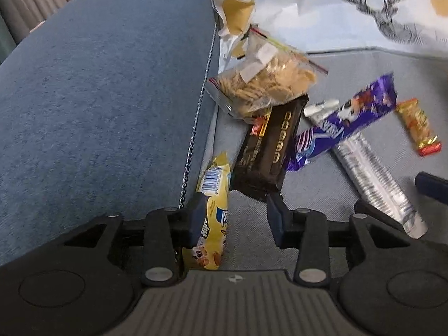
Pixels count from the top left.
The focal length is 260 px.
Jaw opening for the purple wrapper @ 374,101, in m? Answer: Around 0.023 m across.
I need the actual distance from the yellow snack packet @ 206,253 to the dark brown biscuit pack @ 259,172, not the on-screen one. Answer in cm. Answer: That's roughly 8.2 cm.
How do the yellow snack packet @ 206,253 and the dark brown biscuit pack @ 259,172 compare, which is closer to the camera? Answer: It's the yellow snack packet.
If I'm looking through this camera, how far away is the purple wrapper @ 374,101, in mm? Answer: That's 175 mm.
